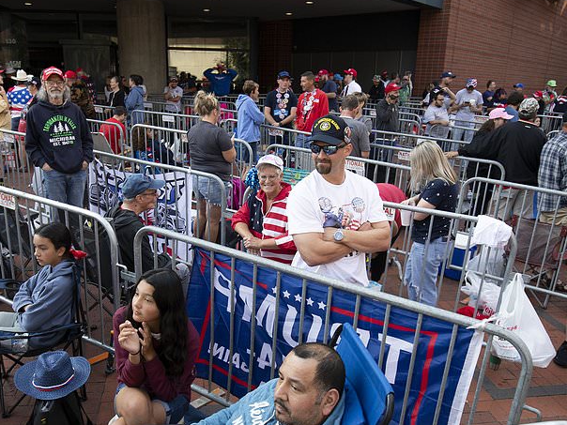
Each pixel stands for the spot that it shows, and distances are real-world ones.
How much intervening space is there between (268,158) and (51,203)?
5.78ft

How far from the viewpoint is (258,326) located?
320 cm

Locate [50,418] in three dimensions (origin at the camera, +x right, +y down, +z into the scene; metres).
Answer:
(-1.34, 1.19, 2.96)

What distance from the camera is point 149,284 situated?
288cm

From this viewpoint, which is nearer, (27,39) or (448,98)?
(448,98)

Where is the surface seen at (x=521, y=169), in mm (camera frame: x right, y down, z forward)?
(2997, -531, 6988)

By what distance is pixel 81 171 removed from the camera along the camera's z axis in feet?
20.6

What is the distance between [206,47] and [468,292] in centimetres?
2244

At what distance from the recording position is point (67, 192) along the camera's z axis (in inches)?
247

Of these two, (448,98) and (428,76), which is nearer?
(448,98)

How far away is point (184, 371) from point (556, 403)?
301cm

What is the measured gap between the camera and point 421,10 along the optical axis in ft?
66.6

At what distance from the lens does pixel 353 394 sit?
221cm

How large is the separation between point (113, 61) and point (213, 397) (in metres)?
23.5

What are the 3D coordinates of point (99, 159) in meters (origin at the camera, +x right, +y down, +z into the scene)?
(-2.48, -0.70, 7.14)

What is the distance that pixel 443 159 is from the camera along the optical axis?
5.16 metres

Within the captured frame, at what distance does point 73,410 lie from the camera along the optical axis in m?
3.08

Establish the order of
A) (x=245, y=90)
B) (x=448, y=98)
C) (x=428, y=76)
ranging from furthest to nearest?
(x=428, y=76), (x=448, y=98), (x=245, y=90)

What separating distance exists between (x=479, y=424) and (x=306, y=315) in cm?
180

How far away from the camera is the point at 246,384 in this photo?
3.32 meters

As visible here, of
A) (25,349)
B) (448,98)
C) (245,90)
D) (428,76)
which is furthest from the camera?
(428,76)

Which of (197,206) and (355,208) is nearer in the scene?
(355,208)

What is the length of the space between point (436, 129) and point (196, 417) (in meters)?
10.3
